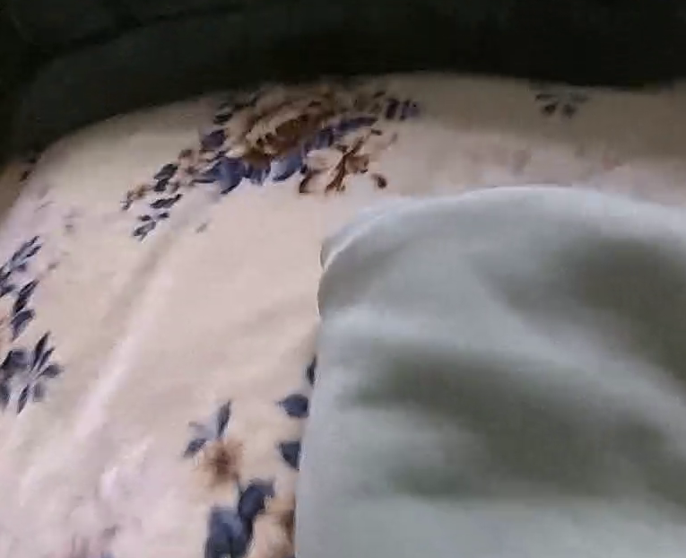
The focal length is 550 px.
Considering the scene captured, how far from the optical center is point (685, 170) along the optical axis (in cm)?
32.7

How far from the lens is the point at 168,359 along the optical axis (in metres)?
0.30

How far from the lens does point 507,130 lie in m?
0.36

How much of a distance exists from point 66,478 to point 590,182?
1.190 feet

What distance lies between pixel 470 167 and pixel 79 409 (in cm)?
28.0

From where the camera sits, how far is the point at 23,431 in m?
0.30

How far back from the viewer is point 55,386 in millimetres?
310

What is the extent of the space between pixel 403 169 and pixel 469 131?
0.06m

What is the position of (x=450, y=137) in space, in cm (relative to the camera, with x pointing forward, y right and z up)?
(35.9, 6.8, 9.7)

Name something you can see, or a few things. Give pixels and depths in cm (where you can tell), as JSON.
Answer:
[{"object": "floral blanket", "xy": [83, 362], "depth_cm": 31.4}, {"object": "pale grey fleece pants", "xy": [559, 433]}]

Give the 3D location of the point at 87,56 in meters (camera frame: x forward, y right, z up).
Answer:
(0.457, -0.248, 0.224)

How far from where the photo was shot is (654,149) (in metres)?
0.34

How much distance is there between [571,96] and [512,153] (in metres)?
0.09

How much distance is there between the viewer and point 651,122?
0.35 meters

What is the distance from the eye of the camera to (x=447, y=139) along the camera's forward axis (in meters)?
0.36
